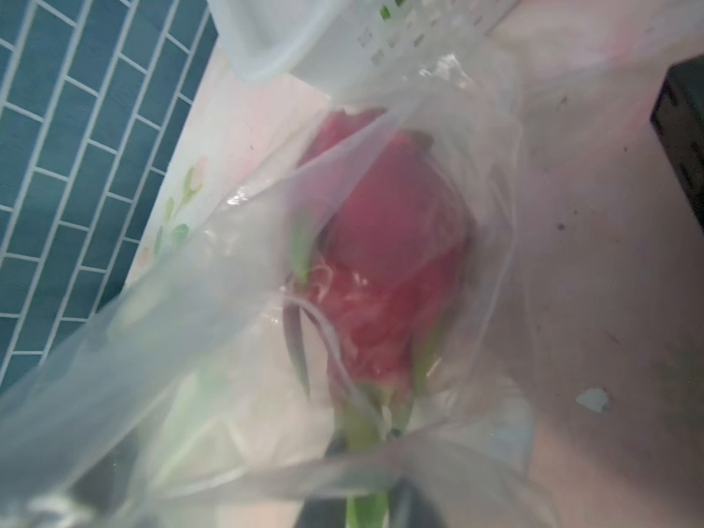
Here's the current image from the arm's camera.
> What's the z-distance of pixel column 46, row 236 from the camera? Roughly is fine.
18 in
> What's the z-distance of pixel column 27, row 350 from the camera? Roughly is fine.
19 in
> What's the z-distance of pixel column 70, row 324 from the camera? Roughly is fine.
20 in
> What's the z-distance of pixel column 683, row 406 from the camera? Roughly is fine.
4 in
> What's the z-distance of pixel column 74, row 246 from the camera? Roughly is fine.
19 in
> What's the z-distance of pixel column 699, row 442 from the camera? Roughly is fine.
4 in
